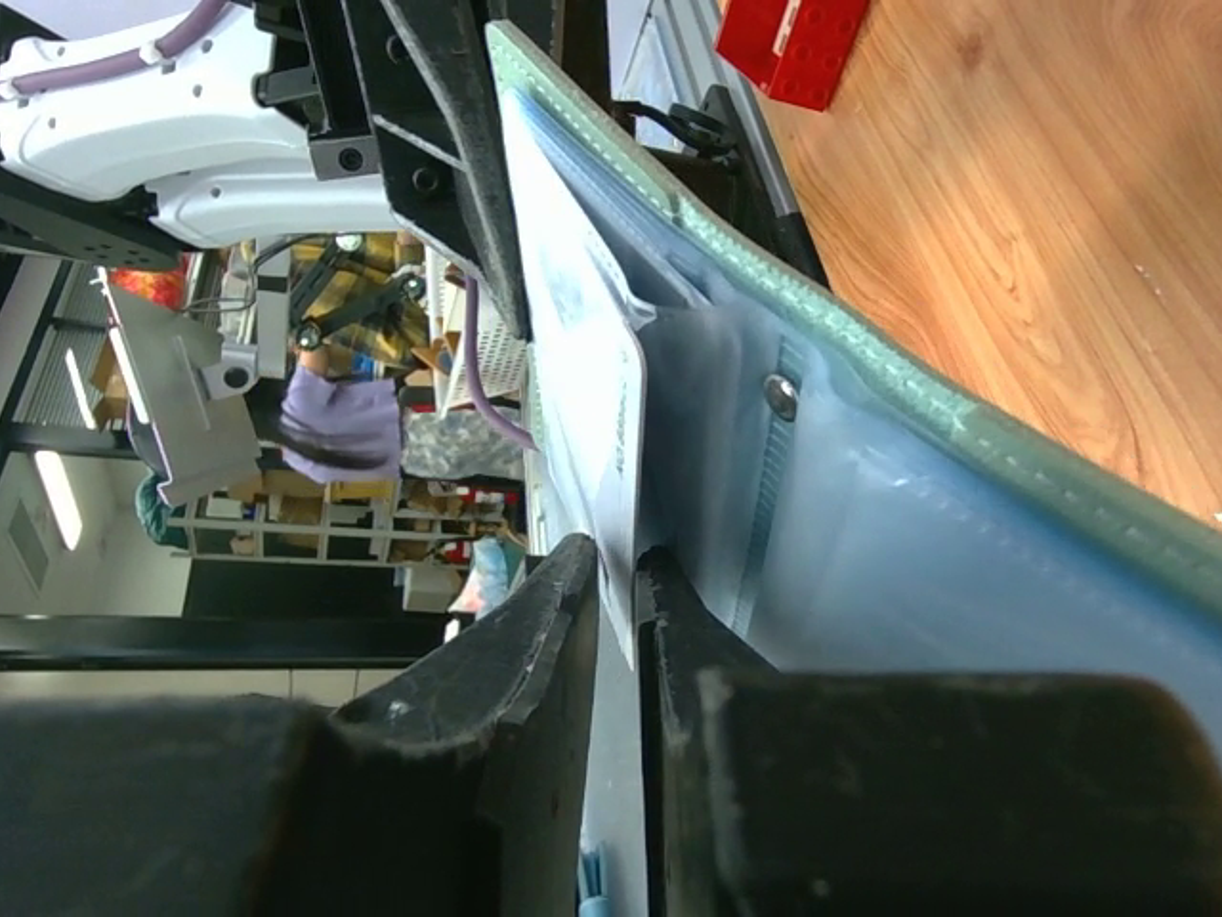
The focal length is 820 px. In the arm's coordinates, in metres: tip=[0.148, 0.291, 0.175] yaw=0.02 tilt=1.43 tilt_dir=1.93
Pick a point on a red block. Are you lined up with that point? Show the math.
Red block: at (795, 71)
Spot straight below the gripper: (1215, 599)
Gap right in the image ≈ -0.125 m
Gap up in the image ≈ 0.269 m
Image right, in the arm's axes = (cos(yaw), sin(yaw)) = (cos(0.02), sin(0.02)) = (1.000, 0.020)
Image up, in the arm's axes = (-sin(yaw), cos(yaw)) = (-0.020, 1.000)
Move = gap right · image right + gap up · image up = -0.125 · (1.000, 0.020) + 0.269 · (-0.020, 1.000) = (-0.130, 0.267) m
Target = tip + move = (0.148, 0.291) + (-0.130, 0.267) = (0.018, 0.558) m
Distance to move = √((-0.130)² + 0.267²) = 0.297 m
Lined up (within 0.02 m)? 0.297 ≥ 0.02, so no
